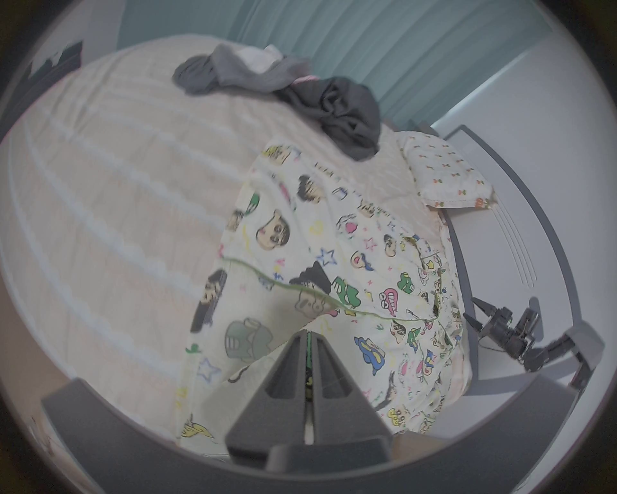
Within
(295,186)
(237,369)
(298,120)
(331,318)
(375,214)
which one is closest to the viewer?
(237,369)

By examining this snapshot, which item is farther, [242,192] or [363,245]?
[363,245]

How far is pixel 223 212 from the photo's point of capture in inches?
7.18

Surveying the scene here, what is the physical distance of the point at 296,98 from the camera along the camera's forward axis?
34.5 cm

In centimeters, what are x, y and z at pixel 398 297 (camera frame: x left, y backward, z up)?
(-16.1, -26.5, -9.0)

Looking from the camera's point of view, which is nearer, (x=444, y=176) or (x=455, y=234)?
(x=444, y=176)

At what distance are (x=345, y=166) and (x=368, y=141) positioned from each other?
0.115 metres

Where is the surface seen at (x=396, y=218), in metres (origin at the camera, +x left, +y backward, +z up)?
(-0.205, -0.355, 0.065)

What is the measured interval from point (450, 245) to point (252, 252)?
0.856 metres

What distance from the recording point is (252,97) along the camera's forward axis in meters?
0.313

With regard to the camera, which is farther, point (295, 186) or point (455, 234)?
point (455, 234)

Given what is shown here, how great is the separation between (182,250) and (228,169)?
0.417 feet

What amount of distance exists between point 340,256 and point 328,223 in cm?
5.0

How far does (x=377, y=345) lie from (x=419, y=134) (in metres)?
1.187

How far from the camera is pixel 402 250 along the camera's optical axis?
12.71 inches

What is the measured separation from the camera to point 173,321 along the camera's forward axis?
118mm

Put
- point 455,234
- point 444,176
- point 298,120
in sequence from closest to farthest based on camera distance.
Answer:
point 298,120 < point 444,176 < point 455,234

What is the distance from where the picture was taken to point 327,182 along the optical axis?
285 mm

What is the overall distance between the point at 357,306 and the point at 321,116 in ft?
1.426

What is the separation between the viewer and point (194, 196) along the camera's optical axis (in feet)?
0.560

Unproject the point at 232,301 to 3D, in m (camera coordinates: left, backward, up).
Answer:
(0.074, -0.151, -0.054)

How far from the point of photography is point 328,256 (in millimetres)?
216

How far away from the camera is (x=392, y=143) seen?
2.378 feet
